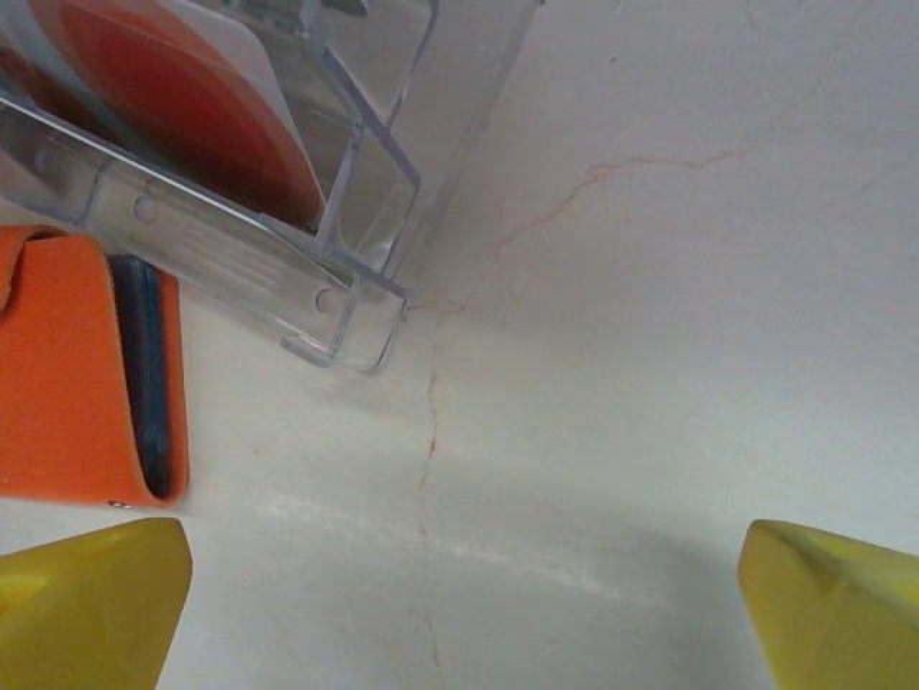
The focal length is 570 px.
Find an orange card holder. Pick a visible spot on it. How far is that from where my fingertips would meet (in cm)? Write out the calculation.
Where the fingertips would meet: at (464, 547), depth ~ 9.4 cm
Orange card holder: at (68, 444), depth ~ 15.2 cm
Forward = object depth - fingertip depth = 15.2 - 9.4 = 5.8 cm
Right of the fingertips ~ -10.7 cm
Down from the fingertips ~ -0.6 cm
Distance = sqrt(forward**2 + right**2 + down**2) = sqrt(5.8**2 + (-10.7)**2 + (-0.6)**2) = 12.2 cm
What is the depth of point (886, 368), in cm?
11.5
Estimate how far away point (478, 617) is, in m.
0.14
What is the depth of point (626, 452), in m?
0.13
